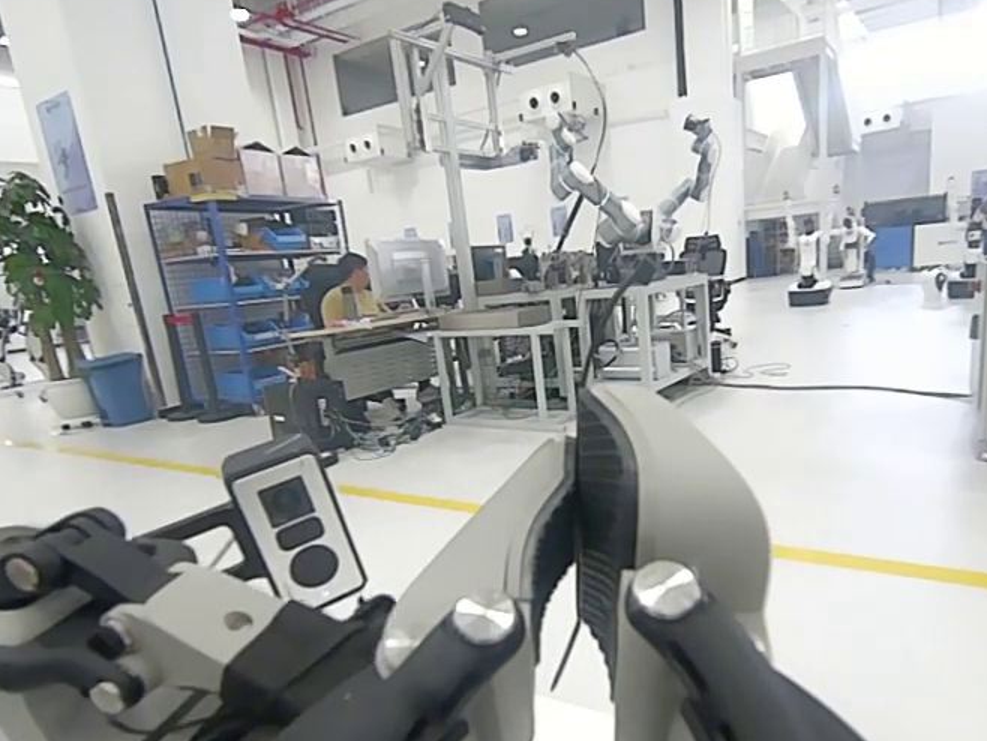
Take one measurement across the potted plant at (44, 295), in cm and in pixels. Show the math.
Actual size ≈ 47.4 cm
Opposite edges: (18, 306), (92, 276)
Size in pixels = √((92 - 18)² + (306 - 276)²) = 80 px
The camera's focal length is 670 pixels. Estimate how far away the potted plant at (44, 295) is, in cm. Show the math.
Distance from the camera = focal length × actual size / size in pixels = 670 × 47.4 / 80 = 397.0 cm
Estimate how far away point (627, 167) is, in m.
6.47
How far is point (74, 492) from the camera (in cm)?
340.2
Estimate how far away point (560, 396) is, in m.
4.16
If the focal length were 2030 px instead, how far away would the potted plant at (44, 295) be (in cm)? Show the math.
Distance from the camera = focal length × actual size / size in pixels = 2030 × 47.4 / 80 = 1202.8 cm
